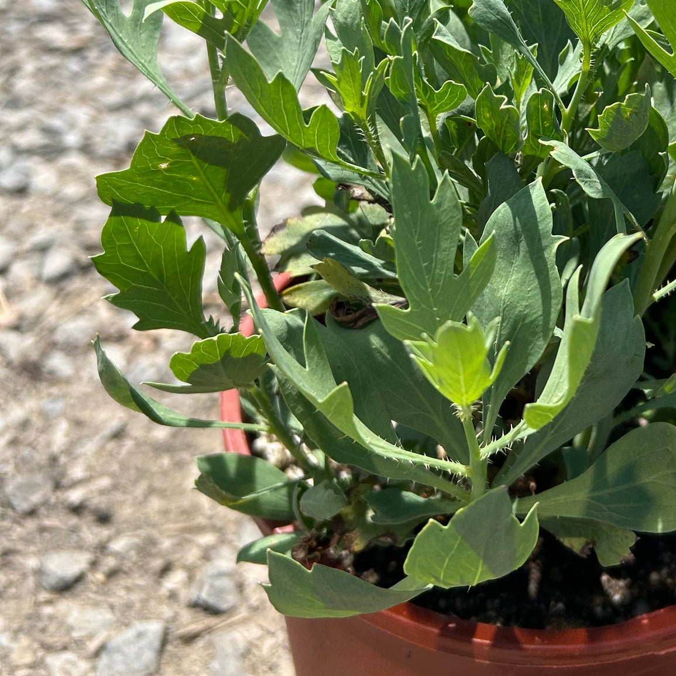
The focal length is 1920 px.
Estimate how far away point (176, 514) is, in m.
0.77
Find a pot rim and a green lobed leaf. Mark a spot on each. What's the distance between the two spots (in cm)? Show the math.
Pot rim: pixel (638, 625), depth ≈ 52.0 cm
Green lobed leaf: pixel (520, 288), depth ≈ 46.0 cm
Gap in the image plane ≈ 10.2 cm
Depth gap = 52.0 - 46.0 = 6.0 cm
Distance = √(gap in the image plane² + depth gap²) = √(10.2² + 6.0²) = 11.8 cm
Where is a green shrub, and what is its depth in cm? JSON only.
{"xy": [556, 115], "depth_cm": 52.6}
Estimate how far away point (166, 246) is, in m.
0.50
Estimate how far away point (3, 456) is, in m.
0.78
